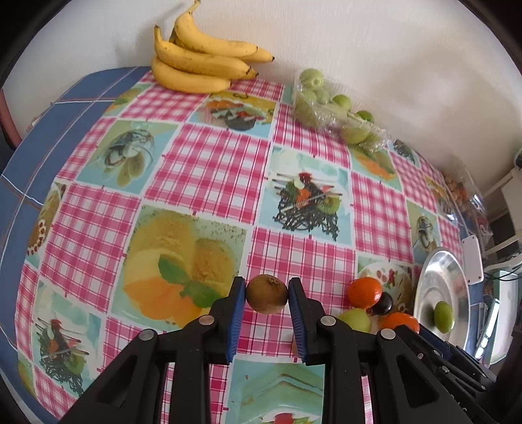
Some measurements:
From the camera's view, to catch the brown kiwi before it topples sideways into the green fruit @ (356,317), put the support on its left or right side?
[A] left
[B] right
[B]
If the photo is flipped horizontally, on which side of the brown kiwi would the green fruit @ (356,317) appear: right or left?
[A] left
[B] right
[A]
